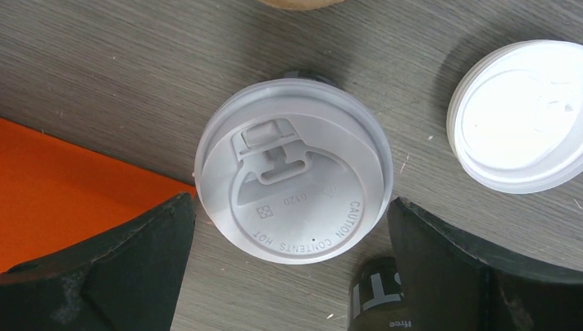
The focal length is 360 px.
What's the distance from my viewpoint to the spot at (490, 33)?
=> 21.2 centimetres
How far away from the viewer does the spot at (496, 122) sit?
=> 22.1 centimetres
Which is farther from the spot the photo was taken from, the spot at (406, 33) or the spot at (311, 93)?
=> the spot at (406, 33)
